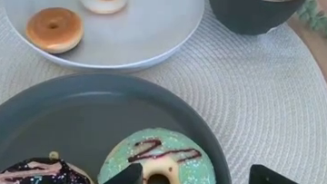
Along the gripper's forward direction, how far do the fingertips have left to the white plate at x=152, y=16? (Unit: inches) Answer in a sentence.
Along where the gripper points, the separation between its tips and the white plate at x=152, y=16 is 9 inches.
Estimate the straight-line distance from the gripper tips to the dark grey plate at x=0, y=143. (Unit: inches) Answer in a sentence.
The distance from the fingertips to the dark grey plate at x=0, y=143 is 7 inches.
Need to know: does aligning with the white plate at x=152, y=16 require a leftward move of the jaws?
Yes.
